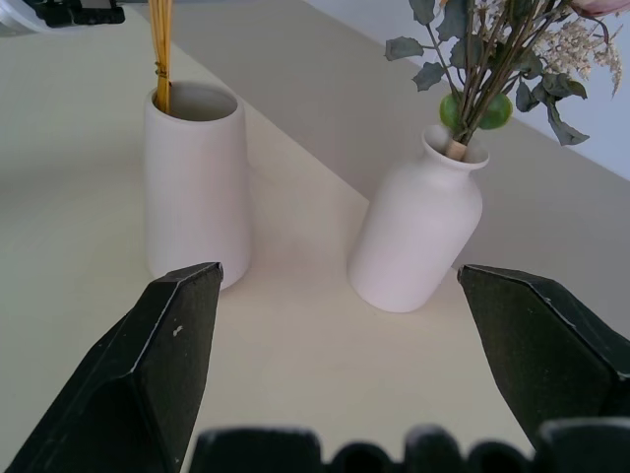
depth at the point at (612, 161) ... 577 millimeters.
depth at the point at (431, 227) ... 263 millimeters.
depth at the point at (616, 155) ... 571 millimeters.
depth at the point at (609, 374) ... 59 millimeters.
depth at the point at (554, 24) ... 216 millimeters.
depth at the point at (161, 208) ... 250 millimeters.
